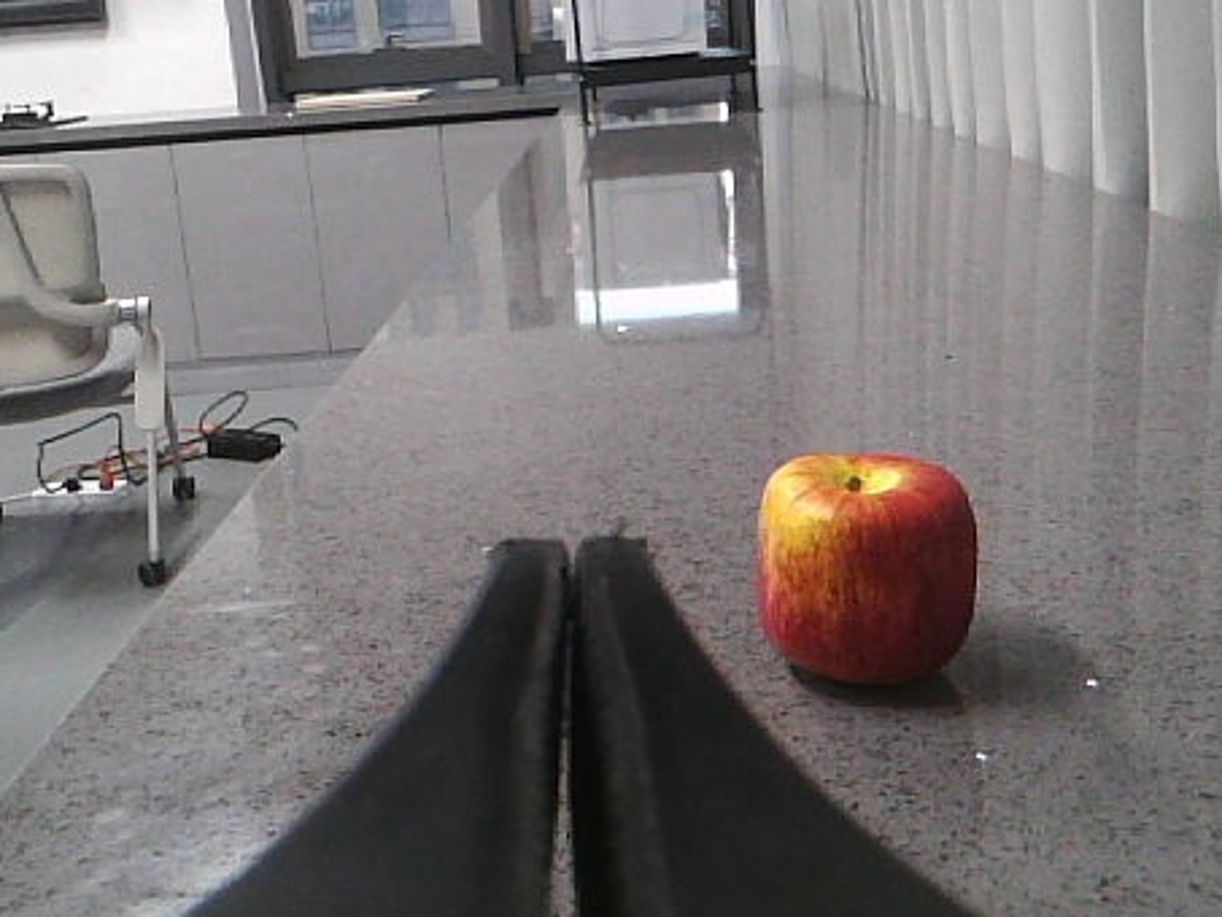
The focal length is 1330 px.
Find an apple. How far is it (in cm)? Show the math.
Position in the image: (864, 532)
Opposite edges: (867, 454), (867, 681)
Size in pixels = 681 - 454 = 227 px
Real size ≈ 7.0 cm
Depth = focal length × real size / size in pixels = 1330 × 7.0 / 227 = 41.0 cm
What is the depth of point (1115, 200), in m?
1.236
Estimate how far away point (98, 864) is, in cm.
35.2
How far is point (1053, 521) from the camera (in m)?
0.521
